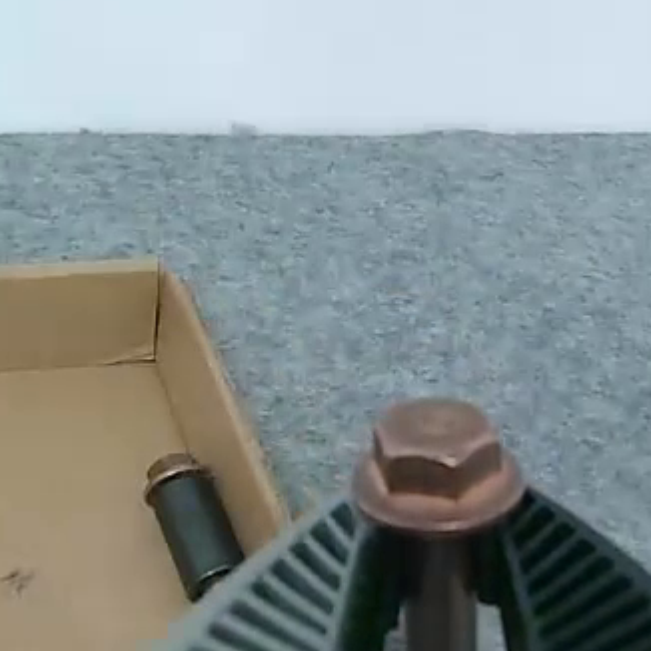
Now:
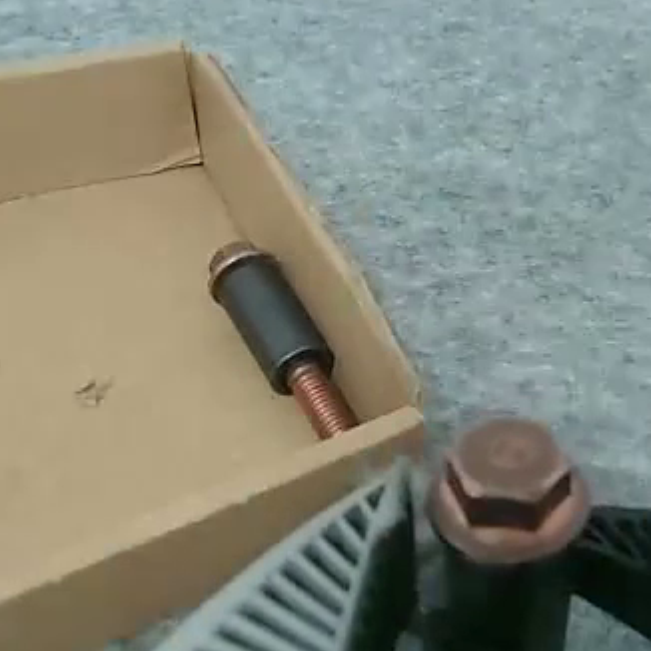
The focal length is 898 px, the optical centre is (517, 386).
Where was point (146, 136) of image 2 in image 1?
[109, 335]
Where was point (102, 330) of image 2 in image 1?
[35, 519]
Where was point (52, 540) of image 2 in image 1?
out of view
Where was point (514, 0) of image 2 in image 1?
[457, 237]
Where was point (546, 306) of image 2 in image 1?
hidden
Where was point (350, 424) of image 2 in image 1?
hidden
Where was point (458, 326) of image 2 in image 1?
hidden
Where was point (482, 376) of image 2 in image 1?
hidden
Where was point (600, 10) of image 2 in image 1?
[530, 257]
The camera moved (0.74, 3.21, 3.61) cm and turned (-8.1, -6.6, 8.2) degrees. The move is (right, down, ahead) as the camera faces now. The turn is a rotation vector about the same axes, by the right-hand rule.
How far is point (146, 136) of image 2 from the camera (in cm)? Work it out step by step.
Match in image 1: (109, 335)
Lens distortion: small
With the camera's turn undone = (109, 335) rotated by (8.1, 6.6, -8.2) degrees = (212, 261)
Disparity in y = 261 - 136 = 125 px
Pixels from centre = 261 - 386 = -125 px
Depth = (focal length * move down - pixels from centre * move ahead) / disparity = (898 * 3.21 - (-125) * 3.61) / 125 = (2882.58 - (-451.25)) / 125 = 3333.83 / 125 = 26.7 cm
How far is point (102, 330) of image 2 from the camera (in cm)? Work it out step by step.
Match in image 1: (35, 519)
Lens distortion: small
With the camera's turn undone = (35, 519) rotated by (8.1, 6.6, -8.2) degrees = (180, 444)
Disparity in y = 444 - 330 = 114 px
Pixels from centre = 444 - 386 = 58 px
Depth = (focal length * move down - pixels from centre * move ahead) / disparity = (898 * 3.21 - 58 * 3.61) / 114 = (2882.58 - 209.38) / 114 = 2673.2 / 114 = 23.4 cm
